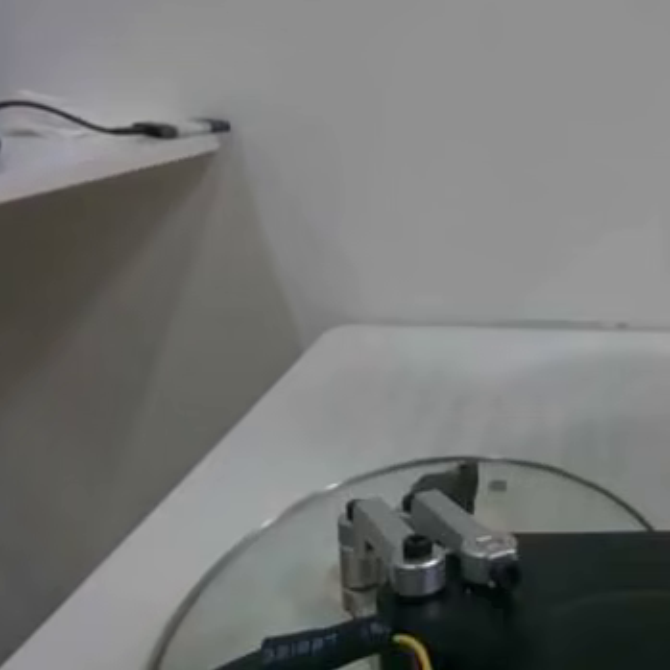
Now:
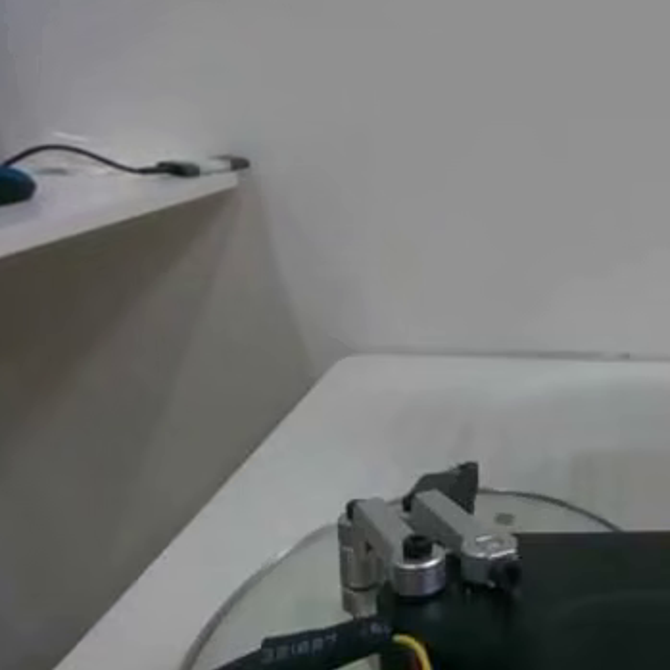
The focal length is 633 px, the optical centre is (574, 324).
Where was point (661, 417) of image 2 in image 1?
[658, 385]
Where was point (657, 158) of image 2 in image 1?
[653, 118]
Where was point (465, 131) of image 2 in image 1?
[454, 91]
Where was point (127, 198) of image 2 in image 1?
[99, 158]
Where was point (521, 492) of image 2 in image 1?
[515, 460]
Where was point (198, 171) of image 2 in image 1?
[176, 133]
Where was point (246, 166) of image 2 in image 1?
[227, 129]
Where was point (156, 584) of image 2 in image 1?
[135, 555]
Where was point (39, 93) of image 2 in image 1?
[6, 51]
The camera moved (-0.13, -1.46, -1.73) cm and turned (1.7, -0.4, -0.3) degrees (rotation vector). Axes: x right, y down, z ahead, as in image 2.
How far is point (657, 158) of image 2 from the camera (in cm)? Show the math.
In image 1: (653, 118)
Lens distortion: small
Corrected for the turn = (653, 118) rotated by (-1.7, 0.4, 0.3) degrees = (658, 139)
Shift in y = 139 - 158 = -19 px
Pixels from centre = 139 - 324 = -185 px
Depth = (focal length * move down - pixels from centre * move ahead) / shift = (633 * (-1.46) - (-185) * (-1.73)) / (-19) = (-924.18 - 320.05) / (-19) = -1244.23 / (-19) = 65.5 cm
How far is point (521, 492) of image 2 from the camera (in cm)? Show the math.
In image 1: (515, 460)
Lens distortion: small
Corrected for the turn = (515, 460) rotated by (-1.7, 0.4, 0.3) degrees = (518, 479)
Shift in y = 479 - 492 = -13 px
Pixels from centre = 479 - 324 = 155 px
Depth = (focal length * move down - pixels from centre * move ahead) / shift = (633 * (-1.46) - 155 * (-1.73)) / (-13) = (-924.18 - (-268.15)) / (-13) = -656.03 / (-13) = 50.5 cm
